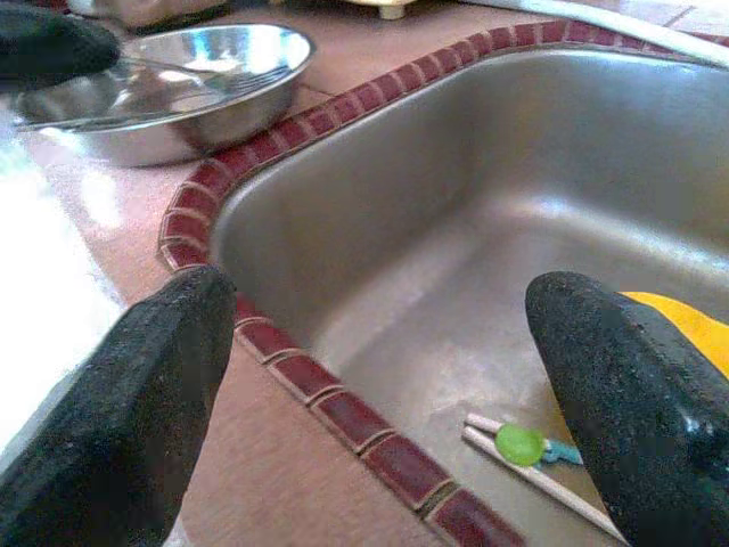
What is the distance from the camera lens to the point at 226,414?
125 millimetres

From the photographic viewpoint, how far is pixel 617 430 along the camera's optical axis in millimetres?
70

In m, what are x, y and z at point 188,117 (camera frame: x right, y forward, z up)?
(-0.079, 0.208, 0.068)

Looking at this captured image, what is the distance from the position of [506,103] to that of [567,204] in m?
0.10

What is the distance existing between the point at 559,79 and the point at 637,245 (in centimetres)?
13.9

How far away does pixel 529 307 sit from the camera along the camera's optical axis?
0.336ft

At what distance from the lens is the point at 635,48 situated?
29.4cm

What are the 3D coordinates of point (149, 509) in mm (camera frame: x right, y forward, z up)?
(-29, 62, -34)

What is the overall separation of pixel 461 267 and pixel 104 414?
33.5cm

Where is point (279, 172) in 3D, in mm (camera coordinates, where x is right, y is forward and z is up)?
(-44, 246, 51)

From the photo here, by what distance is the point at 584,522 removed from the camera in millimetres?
237

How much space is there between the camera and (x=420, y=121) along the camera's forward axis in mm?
307

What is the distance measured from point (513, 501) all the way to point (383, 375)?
0.360 feet

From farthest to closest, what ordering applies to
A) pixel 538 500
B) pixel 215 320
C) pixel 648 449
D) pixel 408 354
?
pixel 408 354
pixel 538 500
pixel 215 320
pixel 648 449

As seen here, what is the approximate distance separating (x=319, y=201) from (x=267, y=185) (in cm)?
4.0

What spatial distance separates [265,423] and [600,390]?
84mm

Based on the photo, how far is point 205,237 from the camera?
0.652ft

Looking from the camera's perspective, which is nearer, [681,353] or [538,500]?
[681,353]

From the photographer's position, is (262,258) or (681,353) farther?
(262,258)

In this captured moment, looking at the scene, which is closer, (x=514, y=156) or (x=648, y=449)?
(x=648, y=449)

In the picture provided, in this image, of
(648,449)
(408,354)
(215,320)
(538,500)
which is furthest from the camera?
(408,354)

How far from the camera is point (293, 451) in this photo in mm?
115

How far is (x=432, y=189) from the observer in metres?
0.35
